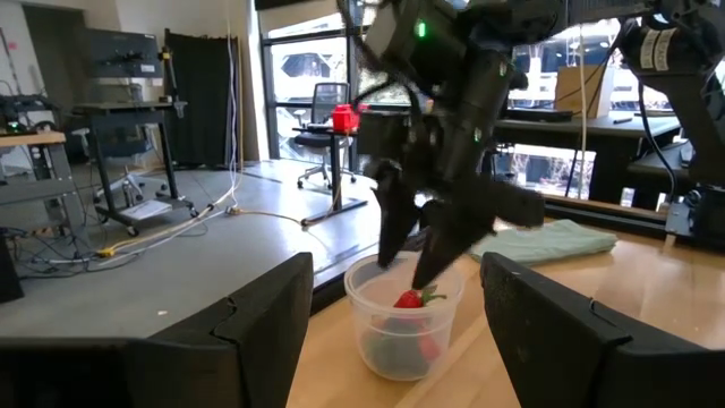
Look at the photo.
<question>Need depth of point 238,390 from the camera. Answer in cm. Reply in plain English.</question>
<answer>Estimated at 6.0 centimeters.</answer>
<question>What is the depth value of point 687,128? Answer in cm. Reply in plain English.</question>
<answer>Its depth is about 49.2 centimeters.</answer>
<question>Between point 205,135 and point 684,40, which is further from where the shot was taken? Reply in plain English.</question>
<answer>My answer is point 205,135.</answer>
<question>Point 578,99 is how far from the camera? Answer in cm. Reply in plain English.</question>
<answer>Point 578,99 sits about 107.8 centimeters away.</answer>
<question>Could you estimate how much farther point 239,61 is from the camera than point 620,154? Answer in cm. Reply in plain English.</question>
<answer>374.5 centimeters farther.</answer>
<question>What is the distance between point 239,61 and point 620,154, measured point to point? Answer in cm. Reply in plain English.</question>
<answer>Somewhere around 469.0 centimeters.</answer>
